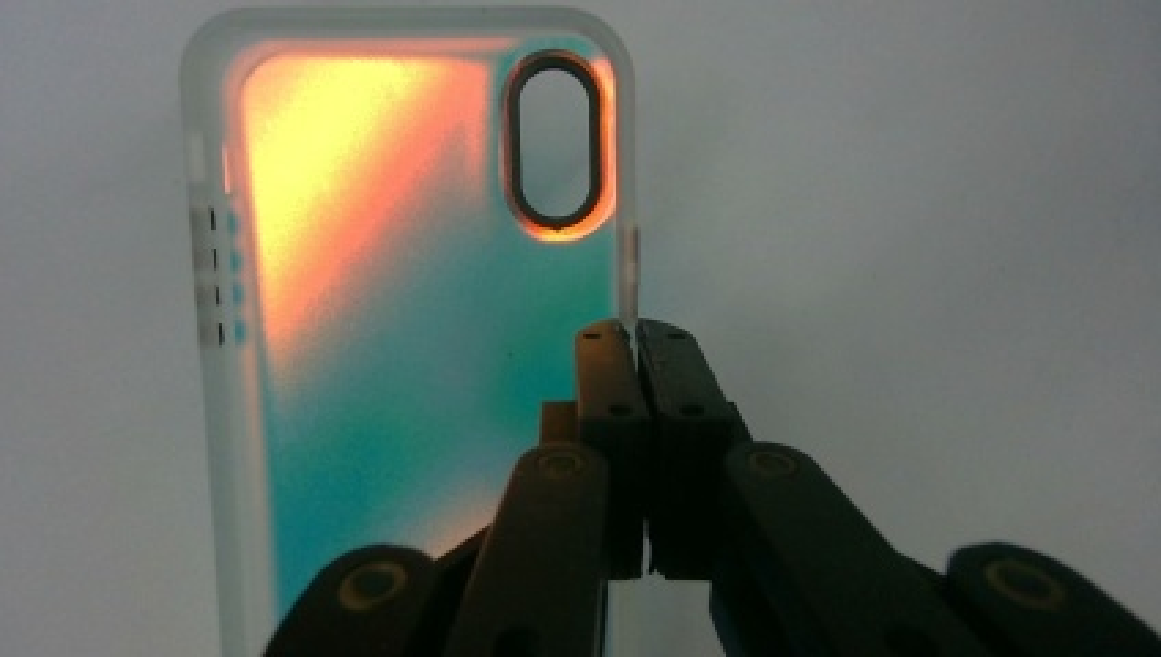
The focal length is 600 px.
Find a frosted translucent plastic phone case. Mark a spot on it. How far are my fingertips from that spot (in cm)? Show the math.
Where the fingertips would meet: at (631, 367), depth ≈ 11.4 cm
Frosted translucent plastic phone case: at (401, 294), depth ≈ 12.3 cm
Forward = object depth - fingertip depth = 12.3 - 11.4 = 0.9 cm
Right of the fingertips ≈ -4.7 cm
Down from the fingertips ≈ -1.5 cm
Total distance = √(forward² + right² + down²) = √(0.9² + (-4.7)² + (-1.5)²) = 5.0 cm
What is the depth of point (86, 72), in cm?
14.2
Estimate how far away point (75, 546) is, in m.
0.134
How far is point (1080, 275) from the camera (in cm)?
14.9
